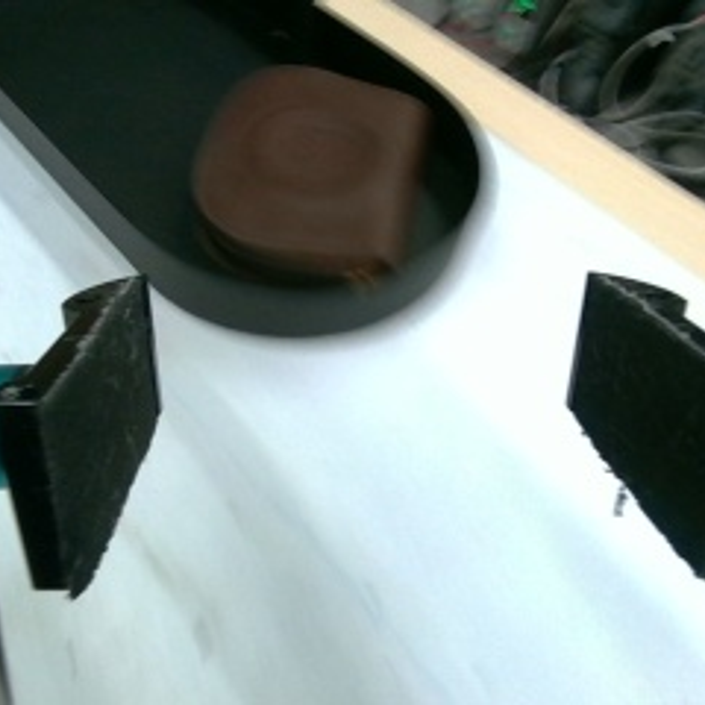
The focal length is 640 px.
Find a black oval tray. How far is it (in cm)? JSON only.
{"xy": [104, 74], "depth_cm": 31.8}
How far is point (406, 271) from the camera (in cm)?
22.2
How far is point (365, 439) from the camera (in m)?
0.216
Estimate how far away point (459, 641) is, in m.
0.182
